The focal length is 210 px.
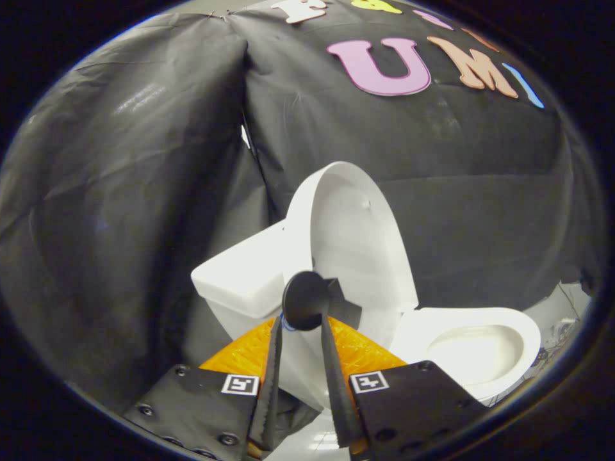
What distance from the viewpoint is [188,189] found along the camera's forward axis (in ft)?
1.152

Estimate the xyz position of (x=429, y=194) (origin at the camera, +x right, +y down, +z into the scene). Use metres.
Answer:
(0.369, -0.129, 0.552)

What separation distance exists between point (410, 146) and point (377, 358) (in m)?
0.626

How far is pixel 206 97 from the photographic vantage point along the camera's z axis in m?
0.353

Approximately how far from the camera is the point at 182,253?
33.3cm

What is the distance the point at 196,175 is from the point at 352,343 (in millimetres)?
421

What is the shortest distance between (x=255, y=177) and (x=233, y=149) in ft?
0.364

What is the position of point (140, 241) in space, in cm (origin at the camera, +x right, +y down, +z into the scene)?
(-25.5, 1.6, 24.7)

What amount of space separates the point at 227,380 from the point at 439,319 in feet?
1.562

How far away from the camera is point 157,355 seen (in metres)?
0.221

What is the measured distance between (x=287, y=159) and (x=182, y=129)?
0.328 meters

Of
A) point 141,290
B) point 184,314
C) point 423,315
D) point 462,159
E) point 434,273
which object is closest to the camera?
point 141,290

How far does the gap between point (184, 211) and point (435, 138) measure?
68.6cm

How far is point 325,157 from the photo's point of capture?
580 millimetres

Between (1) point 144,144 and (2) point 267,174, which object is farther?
(2) point 267,174

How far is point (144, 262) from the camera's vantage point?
24.9 centimetres

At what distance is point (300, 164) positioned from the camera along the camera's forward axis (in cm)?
59.0

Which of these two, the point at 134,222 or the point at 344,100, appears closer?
the point at 134,222

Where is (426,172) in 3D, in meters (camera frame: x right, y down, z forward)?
(0.355, -0.201, 0.532)

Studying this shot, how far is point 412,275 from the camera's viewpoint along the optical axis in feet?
2.090

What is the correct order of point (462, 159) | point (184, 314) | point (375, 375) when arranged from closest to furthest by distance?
point (375, 375) < point (184, 314) < point (462, 159)

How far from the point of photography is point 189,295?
0.327 m

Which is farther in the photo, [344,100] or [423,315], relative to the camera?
[344,100]
